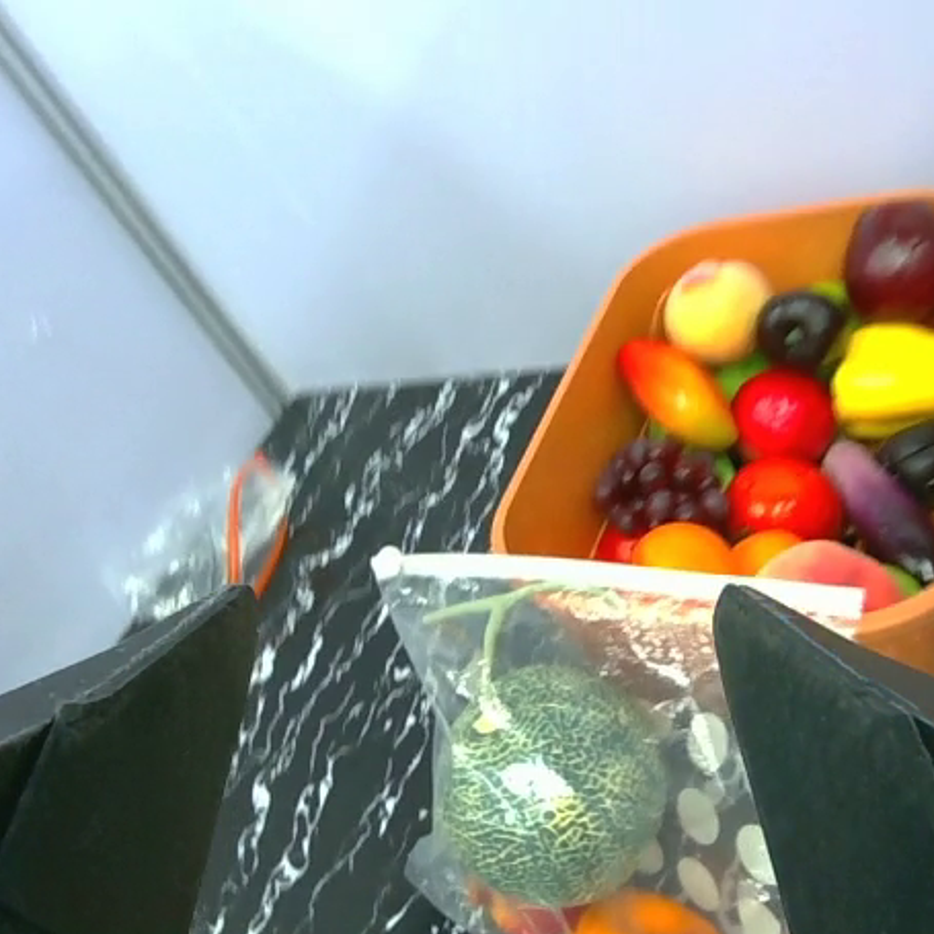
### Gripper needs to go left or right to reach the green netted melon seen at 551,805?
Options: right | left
right

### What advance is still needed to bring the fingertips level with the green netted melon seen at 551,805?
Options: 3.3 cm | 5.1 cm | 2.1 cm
5.1 cm

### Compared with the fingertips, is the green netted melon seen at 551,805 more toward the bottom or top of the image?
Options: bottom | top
bottom

